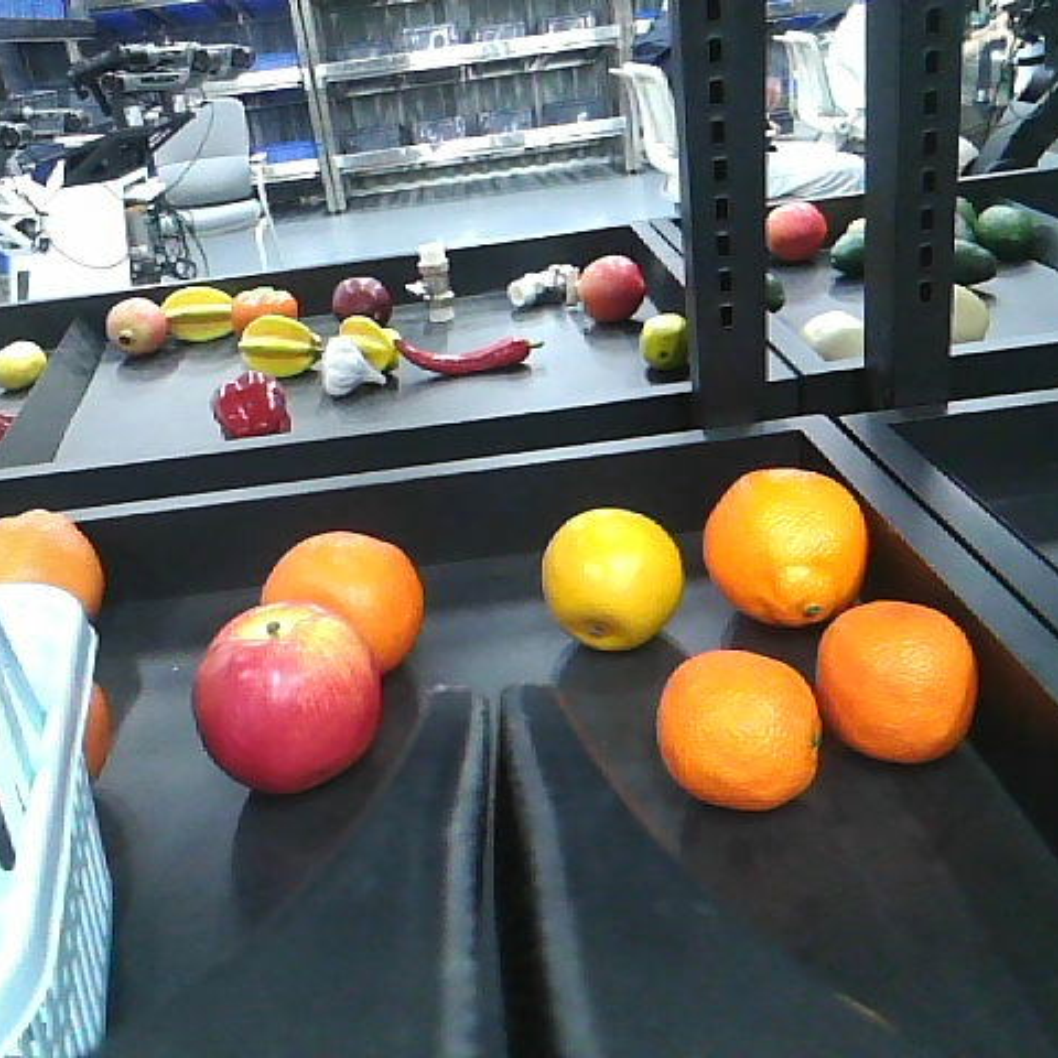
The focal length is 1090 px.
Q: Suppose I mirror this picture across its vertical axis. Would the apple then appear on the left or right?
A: Right.
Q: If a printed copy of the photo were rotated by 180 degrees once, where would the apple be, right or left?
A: Right.
